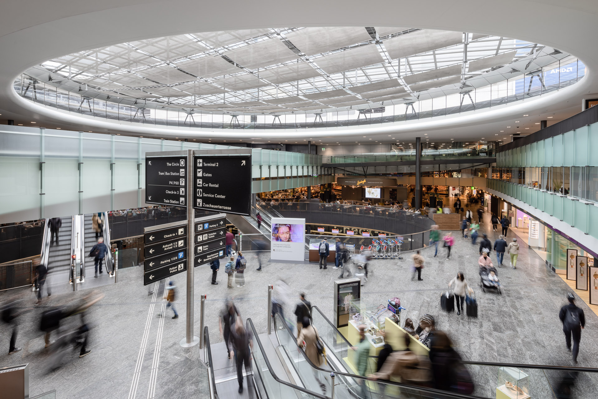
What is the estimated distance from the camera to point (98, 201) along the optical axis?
36.3ft

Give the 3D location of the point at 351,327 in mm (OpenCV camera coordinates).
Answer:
(1313, 3215, 7371)

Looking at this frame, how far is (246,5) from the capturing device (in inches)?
204

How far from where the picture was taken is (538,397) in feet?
15.1

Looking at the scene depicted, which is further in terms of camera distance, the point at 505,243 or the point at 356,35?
the point at 505,243

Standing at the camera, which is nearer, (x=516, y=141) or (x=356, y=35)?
(x=356, y=35)

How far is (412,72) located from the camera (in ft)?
50.3

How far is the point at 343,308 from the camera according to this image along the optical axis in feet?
26.0

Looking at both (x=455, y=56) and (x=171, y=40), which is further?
(x=455, y=56)

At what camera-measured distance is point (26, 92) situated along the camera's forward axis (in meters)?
14.8

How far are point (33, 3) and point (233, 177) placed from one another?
4183mm

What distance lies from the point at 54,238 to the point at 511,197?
91.6 feet

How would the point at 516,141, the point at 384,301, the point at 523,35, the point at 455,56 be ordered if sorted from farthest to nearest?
the point at 516,141
the point at 455,56
the point at 384,301
the point at 523,35

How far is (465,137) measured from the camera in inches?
1249

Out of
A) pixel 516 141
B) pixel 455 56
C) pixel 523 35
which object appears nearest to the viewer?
pixel 523 35

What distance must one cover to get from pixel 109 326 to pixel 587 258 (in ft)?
51.6

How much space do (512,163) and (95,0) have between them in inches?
966

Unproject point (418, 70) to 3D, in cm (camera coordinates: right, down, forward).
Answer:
(620, -669, 1515)

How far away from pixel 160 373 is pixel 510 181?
24248 millimetres

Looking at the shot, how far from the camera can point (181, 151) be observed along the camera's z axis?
6.16 m

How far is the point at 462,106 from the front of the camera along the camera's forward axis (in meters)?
20.7

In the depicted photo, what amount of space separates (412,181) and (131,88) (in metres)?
32.6

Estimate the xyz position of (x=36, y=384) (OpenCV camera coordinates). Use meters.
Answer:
(-4.96, 3.51, 5.54)
